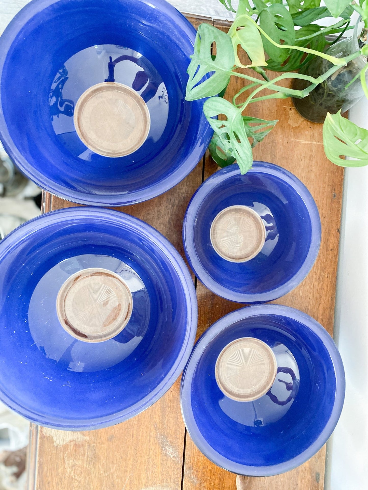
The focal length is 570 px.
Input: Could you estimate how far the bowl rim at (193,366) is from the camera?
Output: Approx. 691 millimetres
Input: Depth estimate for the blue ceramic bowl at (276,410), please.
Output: Approx. 775 millimetres
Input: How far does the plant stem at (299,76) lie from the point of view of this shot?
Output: Approx. 604 millimetres
